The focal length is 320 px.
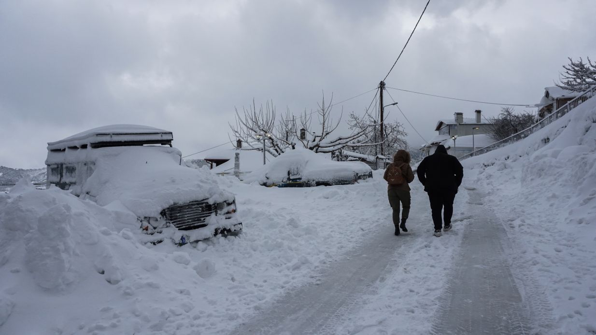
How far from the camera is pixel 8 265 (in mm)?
3057

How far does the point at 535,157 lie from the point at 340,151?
1956 centimetres

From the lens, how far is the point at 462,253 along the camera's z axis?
4.78 meters

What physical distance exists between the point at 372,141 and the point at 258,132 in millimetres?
13532

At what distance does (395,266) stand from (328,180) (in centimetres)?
732

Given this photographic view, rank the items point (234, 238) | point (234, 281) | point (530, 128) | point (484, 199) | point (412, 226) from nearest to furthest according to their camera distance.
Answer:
point (234, 281) → point (234, 238) → point (412, 226) → point (484, 199) → point (530, 128)

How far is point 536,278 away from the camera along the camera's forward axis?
365 centimetres

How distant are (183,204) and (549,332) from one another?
4452 mm

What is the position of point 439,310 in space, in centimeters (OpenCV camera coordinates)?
(136, 138, 309)

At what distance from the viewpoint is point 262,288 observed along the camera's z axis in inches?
150

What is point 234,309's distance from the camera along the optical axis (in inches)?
131

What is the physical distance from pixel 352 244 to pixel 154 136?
174 inches

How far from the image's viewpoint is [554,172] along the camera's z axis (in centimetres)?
802

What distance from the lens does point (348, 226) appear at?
695 cm

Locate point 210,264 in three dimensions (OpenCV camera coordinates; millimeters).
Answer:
(-1143, 1263, 4168)

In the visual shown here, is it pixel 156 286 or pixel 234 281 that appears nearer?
pixel 156 286

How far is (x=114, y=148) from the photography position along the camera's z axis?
588 centimetres

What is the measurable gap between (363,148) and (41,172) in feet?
117

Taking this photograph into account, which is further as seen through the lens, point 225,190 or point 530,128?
point 530,128

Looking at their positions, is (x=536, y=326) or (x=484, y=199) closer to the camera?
(x=536, y=326)

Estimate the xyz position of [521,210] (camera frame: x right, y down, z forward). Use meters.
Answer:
(4.95, 0.96, 7.09)

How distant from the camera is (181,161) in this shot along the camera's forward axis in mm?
6914

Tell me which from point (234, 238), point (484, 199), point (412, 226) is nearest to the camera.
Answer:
point (234, 238)
